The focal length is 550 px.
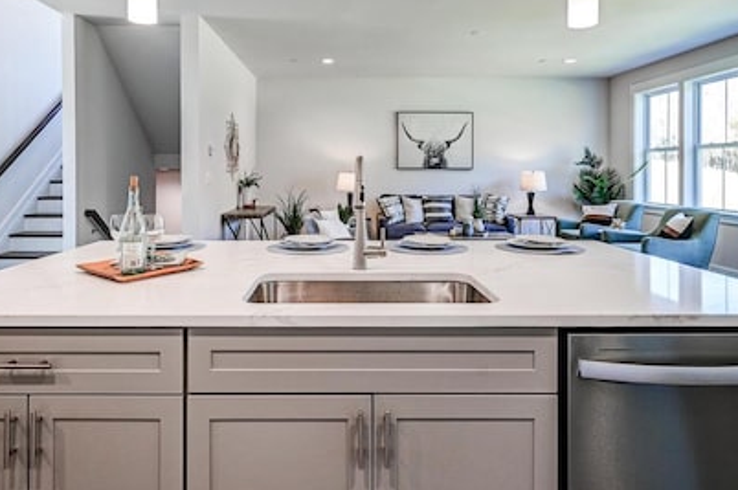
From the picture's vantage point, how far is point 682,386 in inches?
55.1

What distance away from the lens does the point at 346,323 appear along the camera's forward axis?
1.31m

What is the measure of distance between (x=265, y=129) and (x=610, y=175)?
4.96 metres

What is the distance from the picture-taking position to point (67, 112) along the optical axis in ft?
14.6

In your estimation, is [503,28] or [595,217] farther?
[595,217]

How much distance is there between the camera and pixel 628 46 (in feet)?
20.0

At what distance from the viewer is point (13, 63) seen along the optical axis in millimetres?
5067

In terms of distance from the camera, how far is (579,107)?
26.8 feet

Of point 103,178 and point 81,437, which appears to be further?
point 103,178

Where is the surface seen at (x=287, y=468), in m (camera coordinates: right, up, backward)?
(-0.20, -0.53, -1.35)

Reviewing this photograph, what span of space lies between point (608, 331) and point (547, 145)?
287 inches

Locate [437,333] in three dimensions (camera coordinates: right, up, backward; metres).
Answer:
(0.16, -0.21, -1.36)

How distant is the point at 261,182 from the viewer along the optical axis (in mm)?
7829

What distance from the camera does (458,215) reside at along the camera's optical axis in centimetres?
777

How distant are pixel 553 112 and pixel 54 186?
6750 millimetres

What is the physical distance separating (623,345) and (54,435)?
138cm

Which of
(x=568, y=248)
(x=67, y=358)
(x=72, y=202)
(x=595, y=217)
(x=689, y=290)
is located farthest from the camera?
(x=595, y=217)

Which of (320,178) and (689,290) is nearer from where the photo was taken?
(689,290)

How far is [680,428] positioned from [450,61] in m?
6.05

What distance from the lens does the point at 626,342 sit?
1.39 meters

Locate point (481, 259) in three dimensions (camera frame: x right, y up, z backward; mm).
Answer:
(411, -46, -2081)

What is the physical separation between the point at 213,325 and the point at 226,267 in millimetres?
621

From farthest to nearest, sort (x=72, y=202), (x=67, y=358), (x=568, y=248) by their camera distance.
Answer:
(x=72, y=202), (x=568, y=248), (x=67, y=358)
